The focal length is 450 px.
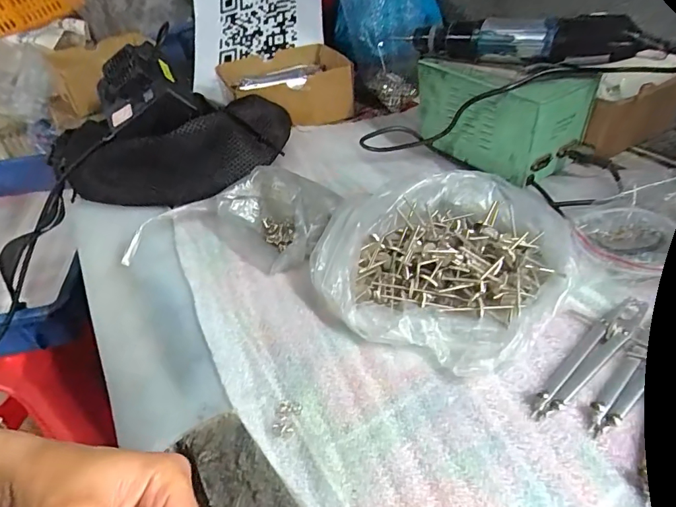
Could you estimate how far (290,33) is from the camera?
2.221ft

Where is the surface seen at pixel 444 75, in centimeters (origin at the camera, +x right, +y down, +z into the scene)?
(11.2, -18.7, 47.6)

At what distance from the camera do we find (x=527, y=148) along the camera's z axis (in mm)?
426

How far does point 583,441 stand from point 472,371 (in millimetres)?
71

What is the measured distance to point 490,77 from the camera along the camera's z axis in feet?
1.474

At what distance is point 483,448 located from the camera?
261 millimetres

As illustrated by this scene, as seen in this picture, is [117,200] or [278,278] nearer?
[278,278]

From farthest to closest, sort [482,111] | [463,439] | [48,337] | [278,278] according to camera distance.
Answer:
[48,337] > [482,111] > [278,278] > [463,439]

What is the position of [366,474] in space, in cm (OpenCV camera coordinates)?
(1.6, 12.5, 25.7)

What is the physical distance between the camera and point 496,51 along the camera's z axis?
1.490 feet

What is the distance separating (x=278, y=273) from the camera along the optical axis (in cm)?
39.0

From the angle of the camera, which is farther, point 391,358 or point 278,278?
point 278,278

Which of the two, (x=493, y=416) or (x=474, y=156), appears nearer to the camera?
(x=493, y=416)

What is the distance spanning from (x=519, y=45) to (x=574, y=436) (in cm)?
35.6

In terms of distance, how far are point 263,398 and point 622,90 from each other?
461 millimetres

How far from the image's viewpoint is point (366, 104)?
65.2 centimetres

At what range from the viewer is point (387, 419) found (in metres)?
0.279

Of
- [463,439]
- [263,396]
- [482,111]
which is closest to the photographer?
[463,439]

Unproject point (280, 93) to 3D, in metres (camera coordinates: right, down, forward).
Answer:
(-0.071, -0.196, 0.554)

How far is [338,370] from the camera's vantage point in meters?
0.307

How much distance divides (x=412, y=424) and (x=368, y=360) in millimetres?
53

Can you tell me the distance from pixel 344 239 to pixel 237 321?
10.5 cm

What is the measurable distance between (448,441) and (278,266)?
0.651ft
